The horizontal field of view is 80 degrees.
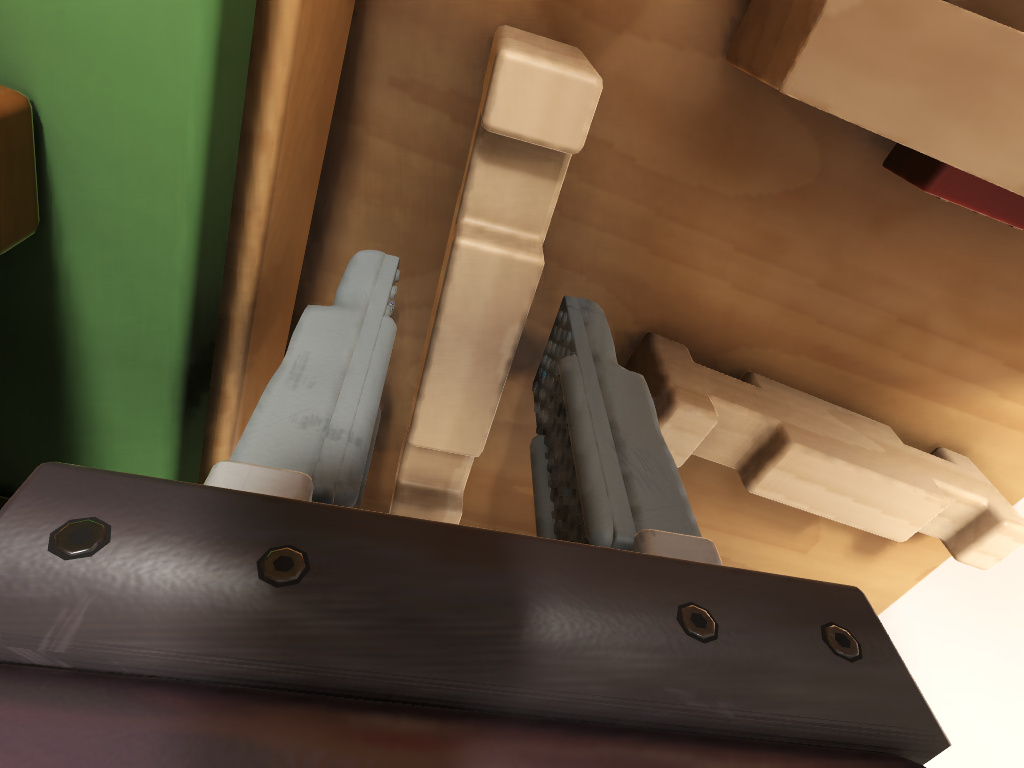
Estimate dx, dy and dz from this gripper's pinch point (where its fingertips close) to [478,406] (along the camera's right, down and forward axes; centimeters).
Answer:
(0.2, 2.0, -0.2)

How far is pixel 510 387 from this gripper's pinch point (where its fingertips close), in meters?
0.04

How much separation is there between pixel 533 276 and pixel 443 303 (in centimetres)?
2.0

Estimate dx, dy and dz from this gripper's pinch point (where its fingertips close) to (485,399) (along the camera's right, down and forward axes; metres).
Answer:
(0.004, 0.018, -0.003)

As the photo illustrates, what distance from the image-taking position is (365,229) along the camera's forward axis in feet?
0.53

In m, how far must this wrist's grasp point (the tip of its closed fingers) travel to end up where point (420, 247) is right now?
0.03

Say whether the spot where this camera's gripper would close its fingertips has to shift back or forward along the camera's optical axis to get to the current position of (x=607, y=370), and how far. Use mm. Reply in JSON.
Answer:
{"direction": "back", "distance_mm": 30}

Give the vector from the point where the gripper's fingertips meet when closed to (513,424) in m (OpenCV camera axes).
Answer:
(0.011, 0.028, 0.048)

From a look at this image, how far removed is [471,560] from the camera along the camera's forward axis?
6.5 centimetres

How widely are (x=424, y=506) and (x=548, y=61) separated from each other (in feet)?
0.38

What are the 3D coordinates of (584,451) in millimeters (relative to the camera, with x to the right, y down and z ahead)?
(12, 11, 103)

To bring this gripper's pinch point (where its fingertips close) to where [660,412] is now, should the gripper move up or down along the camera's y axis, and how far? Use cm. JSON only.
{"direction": "down", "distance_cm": 2.2}

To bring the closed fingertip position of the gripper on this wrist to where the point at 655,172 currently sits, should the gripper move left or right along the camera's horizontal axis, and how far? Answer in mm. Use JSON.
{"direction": "right", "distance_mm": 46}

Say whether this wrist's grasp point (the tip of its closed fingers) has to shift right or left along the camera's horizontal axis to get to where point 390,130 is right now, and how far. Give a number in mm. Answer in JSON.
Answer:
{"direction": "left", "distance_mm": 19}

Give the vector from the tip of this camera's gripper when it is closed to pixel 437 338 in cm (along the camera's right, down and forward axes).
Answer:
(-0.7, 0.4, -1.4)

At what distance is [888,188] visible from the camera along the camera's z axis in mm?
157

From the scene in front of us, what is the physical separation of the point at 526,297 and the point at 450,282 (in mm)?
17

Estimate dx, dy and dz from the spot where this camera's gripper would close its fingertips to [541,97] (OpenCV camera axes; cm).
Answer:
(1.5, -3.6, -4.3)

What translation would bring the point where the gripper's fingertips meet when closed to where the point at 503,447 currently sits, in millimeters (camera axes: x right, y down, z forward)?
(7, 36, 53)

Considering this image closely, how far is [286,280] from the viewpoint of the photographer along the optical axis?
0.476 feet
